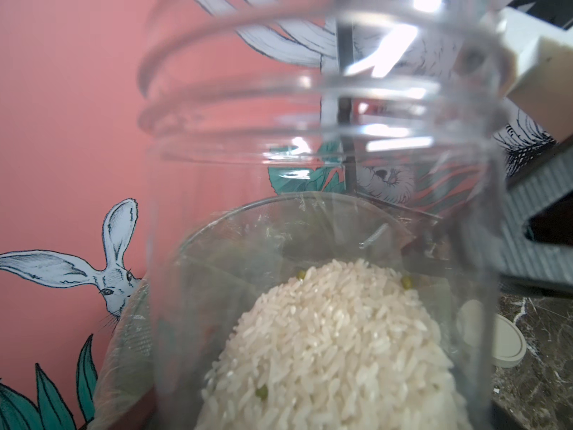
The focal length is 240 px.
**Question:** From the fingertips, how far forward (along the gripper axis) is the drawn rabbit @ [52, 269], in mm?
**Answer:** 204 millimeters

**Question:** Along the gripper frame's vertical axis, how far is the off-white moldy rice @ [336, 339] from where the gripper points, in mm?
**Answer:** up 29 millimeters

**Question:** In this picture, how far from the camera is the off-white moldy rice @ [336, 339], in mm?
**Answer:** 65 millimeters

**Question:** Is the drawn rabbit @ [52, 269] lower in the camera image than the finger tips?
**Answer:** no

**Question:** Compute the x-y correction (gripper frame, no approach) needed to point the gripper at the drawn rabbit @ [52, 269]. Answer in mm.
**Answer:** left 367 millimeters; down 137 millimeters

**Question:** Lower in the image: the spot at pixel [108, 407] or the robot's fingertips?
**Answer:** the spot at pixel [108, 407]

